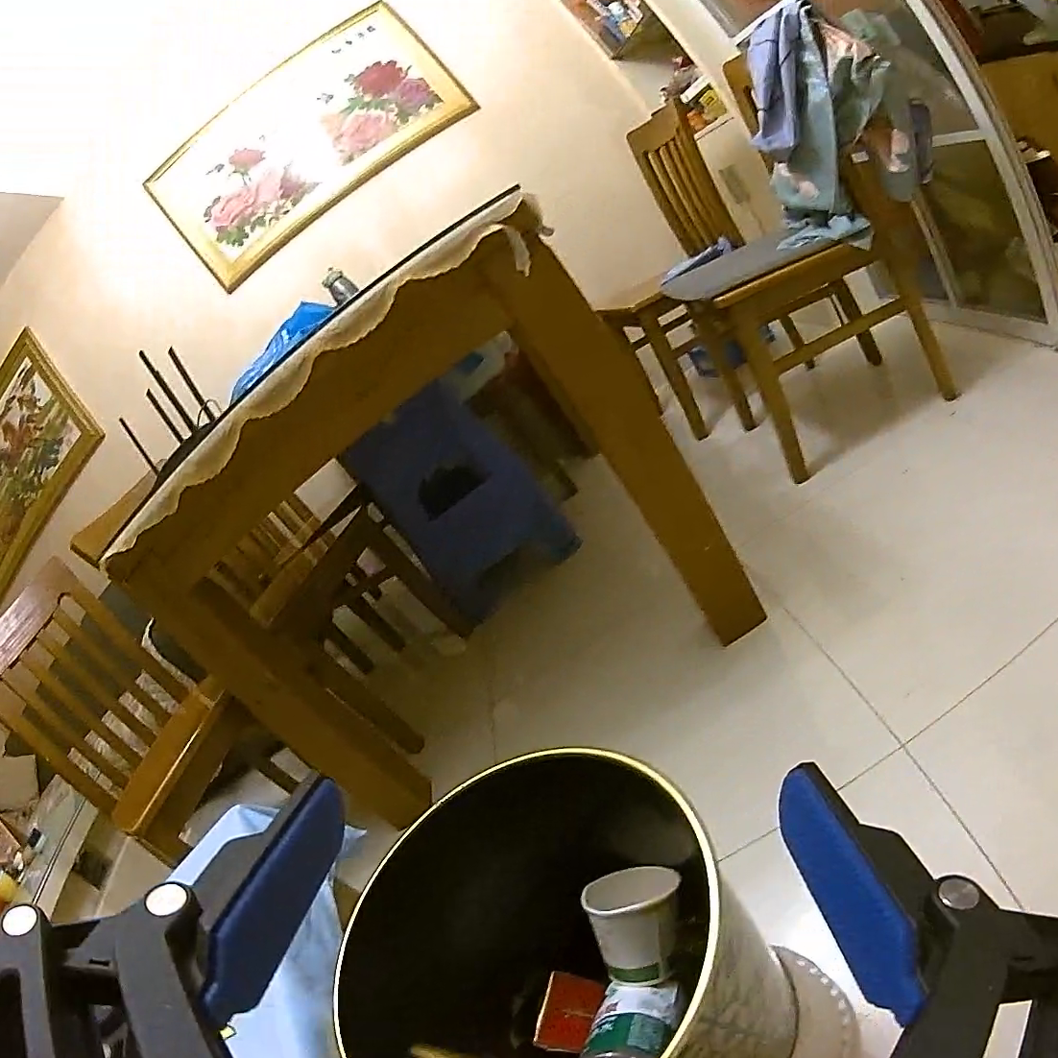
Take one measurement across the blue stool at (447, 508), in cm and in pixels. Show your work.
Actual size ~ 34.7 cm
Opposite edges: (407, 541), (516, 455)
Size in the image = sqrt((516 - 407)**2 + (541 - 455)**2) = 139 px
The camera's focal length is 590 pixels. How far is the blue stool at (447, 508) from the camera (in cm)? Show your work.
Depth = focal length * actual size / size in the image = 590 * 34.7 / 139 = 147.3 cm
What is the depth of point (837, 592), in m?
0.91
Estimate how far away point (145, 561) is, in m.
0.75
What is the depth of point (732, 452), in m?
1.46
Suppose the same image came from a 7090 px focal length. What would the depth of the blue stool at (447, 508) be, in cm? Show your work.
Depth = focal length * actual size / size in the image = 7090 * 34.7 / 139 = 1769.9 cm
